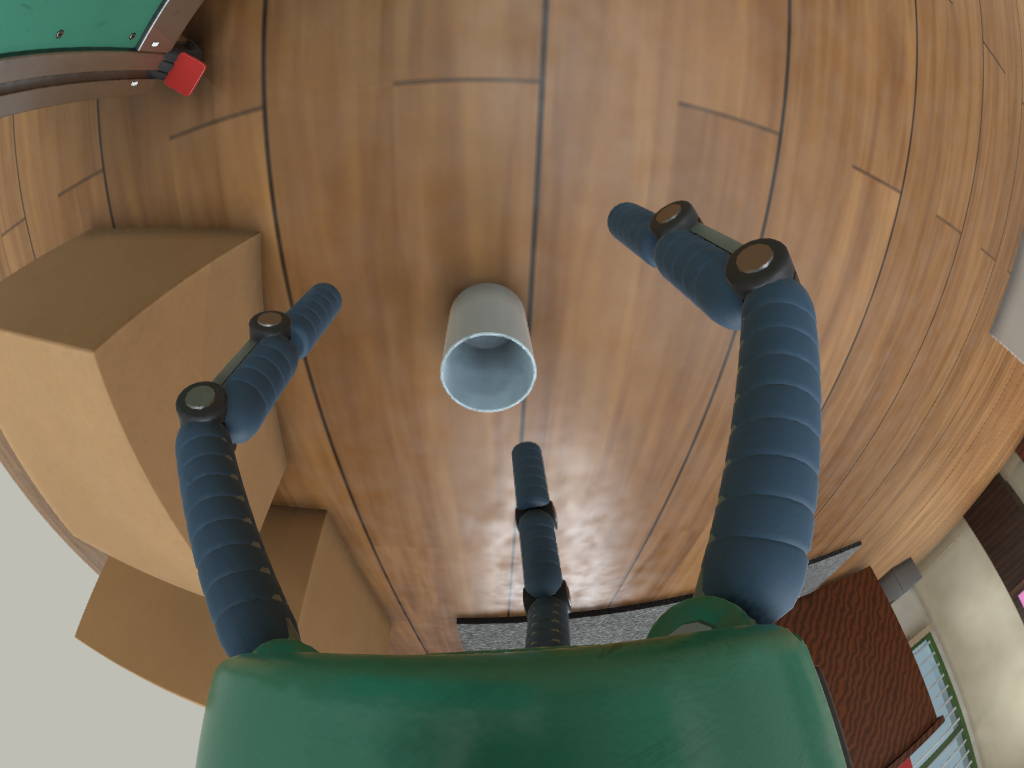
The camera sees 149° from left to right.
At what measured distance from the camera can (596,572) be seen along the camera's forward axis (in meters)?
0.700

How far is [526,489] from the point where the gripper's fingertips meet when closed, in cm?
7.3

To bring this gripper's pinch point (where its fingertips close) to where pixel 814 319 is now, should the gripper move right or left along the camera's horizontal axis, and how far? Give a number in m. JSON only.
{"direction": "right", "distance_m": 0.065}

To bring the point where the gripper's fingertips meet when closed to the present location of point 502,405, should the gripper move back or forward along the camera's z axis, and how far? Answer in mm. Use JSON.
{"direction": "forward", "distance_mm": 150}

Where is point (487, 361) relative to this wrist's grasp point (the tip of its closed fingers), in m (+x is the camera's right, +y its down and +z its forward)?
(-0.014, 0.000, 0.207)

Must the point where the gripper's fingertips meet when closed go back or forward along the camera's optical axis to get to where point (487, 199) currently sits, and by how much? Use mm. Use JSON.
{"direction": "forward", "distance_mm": 144}

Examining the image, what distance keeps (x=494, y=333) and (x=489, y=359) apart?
0.103 meters

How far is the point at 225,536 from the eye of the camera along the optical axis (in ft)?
0.183

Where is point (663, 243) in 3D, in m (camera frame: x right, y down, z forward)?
(0.041, -0.038, 0.096)

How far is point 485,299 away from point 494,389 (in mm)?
76

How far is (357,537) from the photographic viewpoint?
586 mm

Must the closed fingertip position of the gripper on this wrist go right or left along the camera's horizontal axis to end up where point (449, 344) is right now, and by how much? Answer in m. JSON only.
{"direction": "left", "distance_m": 0.037}

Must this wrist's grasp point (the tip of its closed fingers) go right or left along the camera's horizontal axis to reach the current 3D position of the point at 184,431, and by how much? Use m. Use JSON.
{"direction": "left", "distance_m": 0.068}

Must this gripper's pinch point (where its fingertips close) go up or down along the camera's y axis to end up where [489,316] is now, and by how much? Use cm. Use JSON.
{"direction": "up", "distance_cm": 3.0}

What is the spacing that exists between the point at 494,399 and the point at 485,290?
9.5cm

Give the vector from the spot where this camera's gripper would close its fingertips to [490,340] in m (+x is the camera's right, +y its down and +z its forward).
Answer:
(-0.012, -0.022, 0.222)

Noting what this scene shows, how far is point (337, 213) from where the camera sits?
304 millimetres

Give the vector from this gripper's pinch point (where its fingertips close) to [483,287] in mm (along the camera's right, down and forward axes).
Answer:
(-17, -64, 177)

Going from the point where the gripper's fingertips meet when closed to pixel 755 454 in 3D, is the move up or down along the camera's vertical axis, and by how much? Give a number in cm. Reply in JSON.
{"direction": "down", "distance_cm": 3.1}

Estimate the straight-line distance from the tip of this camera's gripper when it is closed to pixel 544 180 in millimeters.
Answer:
207
